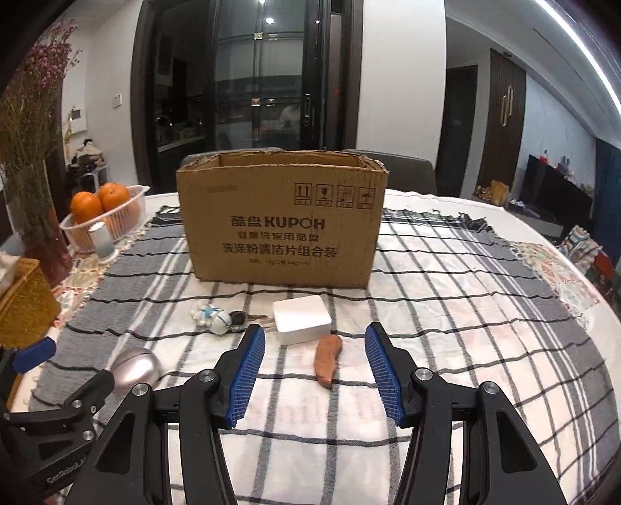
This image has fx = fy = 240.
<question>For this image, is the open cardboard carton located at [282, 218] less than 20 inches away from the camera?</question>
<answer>Yes.</answer>
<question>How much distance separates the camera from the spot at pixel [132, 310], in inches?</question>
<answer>9.8</answer>
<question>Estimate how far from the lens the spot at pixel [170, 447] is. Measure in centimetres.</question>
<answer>12.8</answer>
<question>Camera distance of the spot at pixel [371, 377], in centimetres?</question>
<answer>20.4</answer>
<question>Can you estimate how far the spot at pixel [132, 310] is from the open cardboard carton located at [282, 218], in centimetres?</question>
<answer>23.6</answer>
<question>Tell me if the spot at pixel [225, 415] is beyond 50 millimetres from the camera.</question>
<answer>Yes.</answer>
